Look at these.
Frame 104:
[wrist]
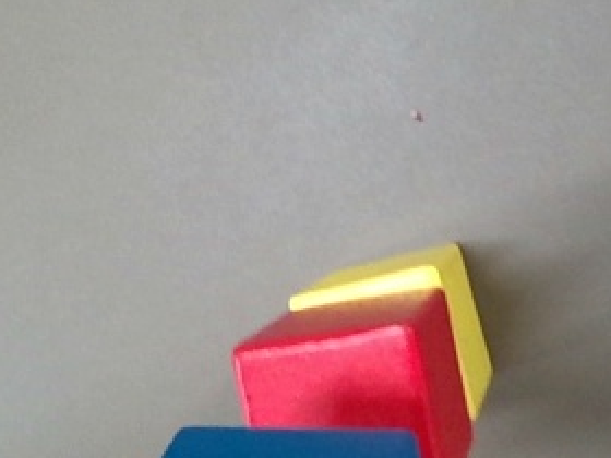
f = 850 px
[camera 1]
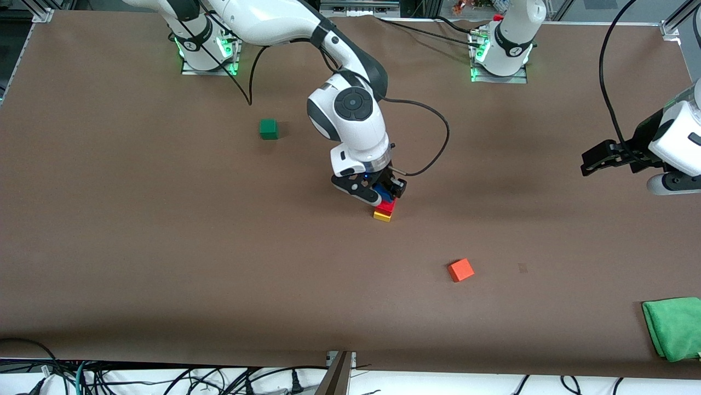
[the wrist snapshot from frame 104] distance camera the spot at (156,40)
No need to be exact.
13 inches.
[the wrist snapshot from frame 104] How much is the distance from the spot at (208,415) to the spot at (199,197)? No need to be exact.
3 inches.
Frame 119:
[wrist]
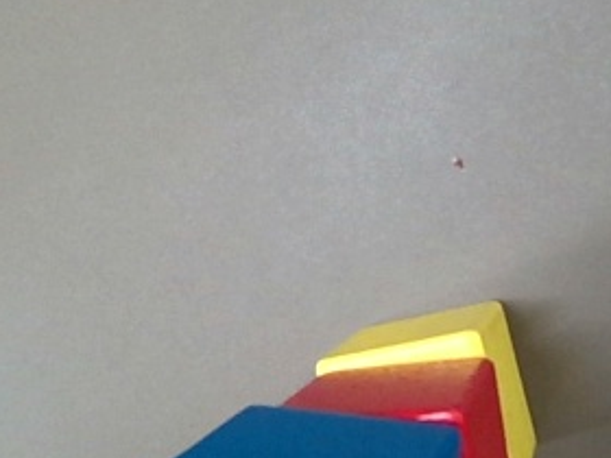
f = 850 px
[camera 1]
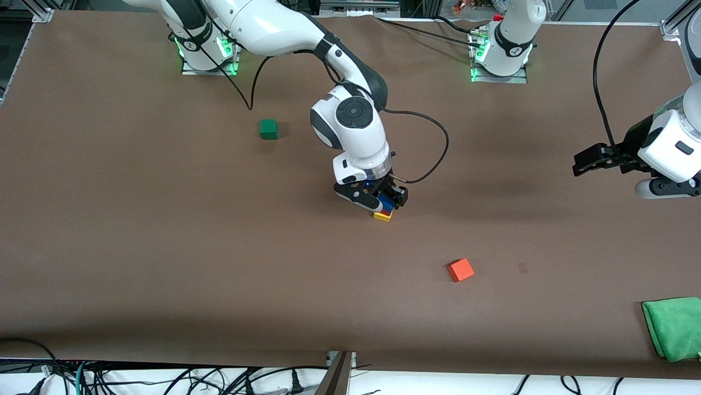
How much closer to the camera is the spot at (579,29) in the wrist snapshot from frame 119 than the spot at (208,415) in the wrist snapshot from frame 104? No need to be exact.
3 inches.
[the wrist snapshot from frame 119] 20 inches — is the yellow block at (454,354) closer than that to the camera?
Yes.
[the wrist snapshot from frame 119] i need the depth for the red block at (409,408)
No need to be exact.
7 inches.
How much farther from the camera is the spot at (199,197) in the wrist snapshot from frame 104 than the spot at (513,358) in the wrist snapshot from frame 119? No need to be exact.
2 inches.
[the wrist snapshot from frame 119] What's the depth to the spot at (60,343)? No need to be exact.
13 inches.
